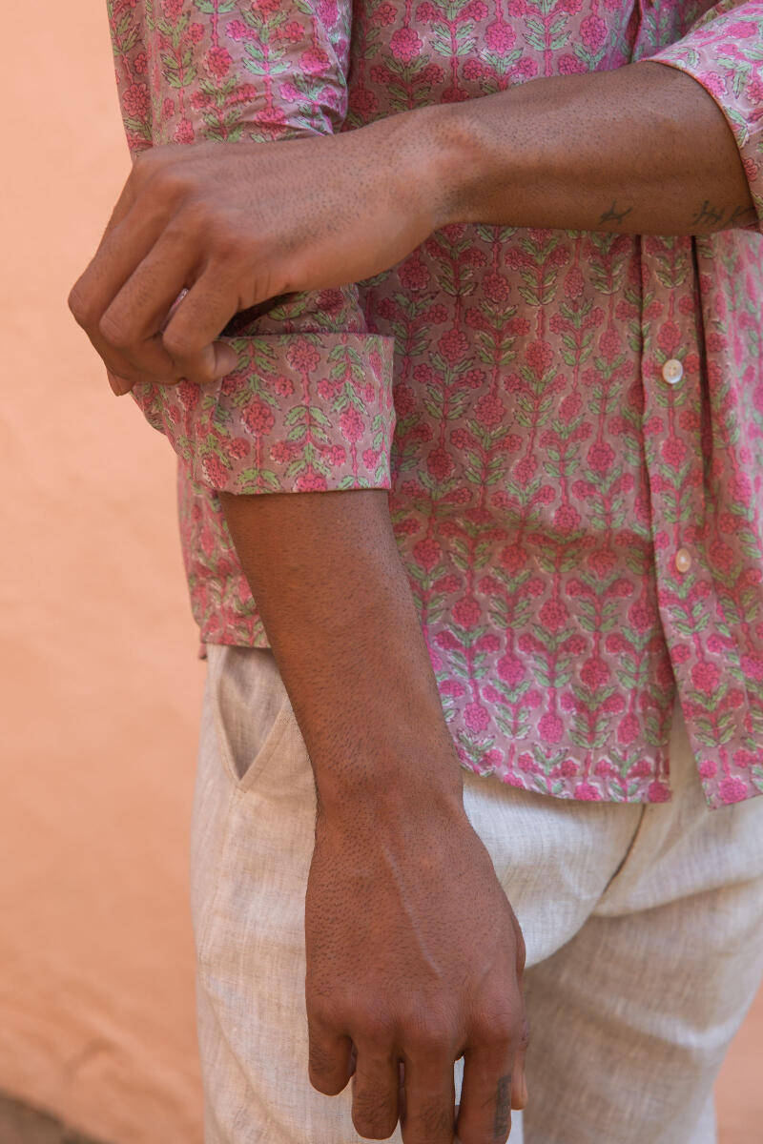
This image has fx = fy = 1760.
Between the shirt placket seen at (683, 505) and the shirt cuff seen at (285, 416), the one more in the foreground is the shirt cuff.
